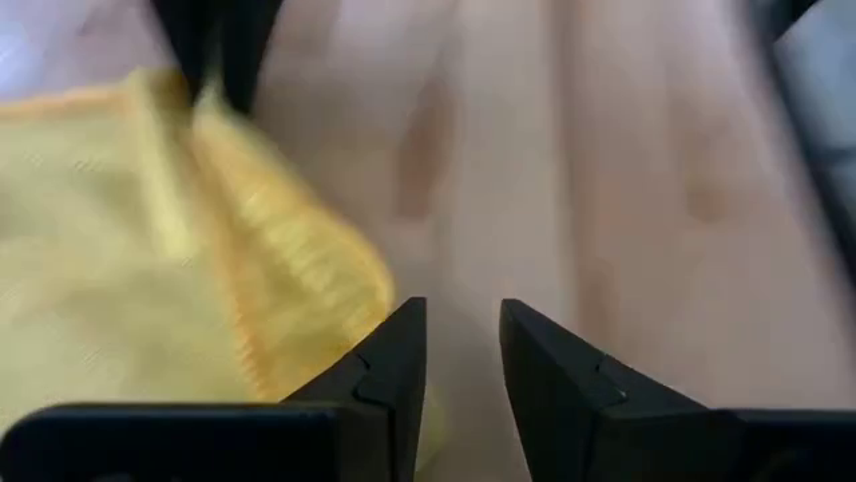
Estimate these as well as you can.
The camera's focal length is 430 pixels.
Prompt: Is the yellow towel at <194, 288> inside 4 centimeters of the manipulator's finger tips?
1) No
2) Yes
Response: 1)

